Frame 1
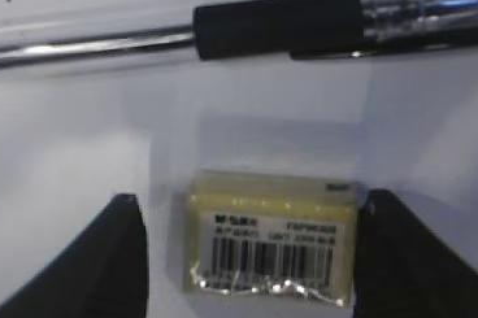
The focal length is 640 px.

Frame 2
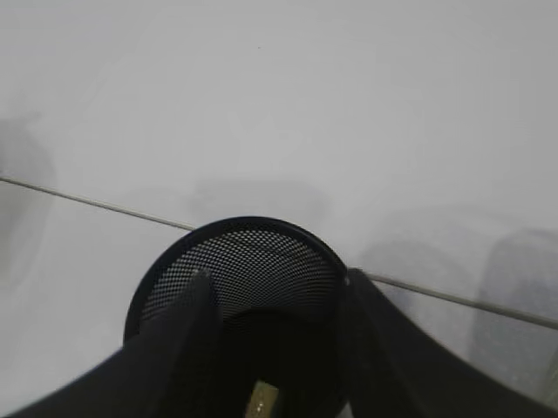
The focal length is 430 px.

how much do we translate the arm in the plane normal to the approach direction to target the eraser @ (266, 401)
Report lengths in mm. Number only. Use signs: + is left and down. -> +4, +105
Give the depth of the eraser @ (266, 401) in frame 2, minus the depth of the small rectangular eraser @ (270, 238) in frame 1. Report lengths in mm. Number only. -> 91
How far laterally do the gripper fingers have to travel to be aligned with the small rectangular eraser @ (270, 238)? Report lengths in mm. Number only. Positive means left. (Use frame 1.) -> -4
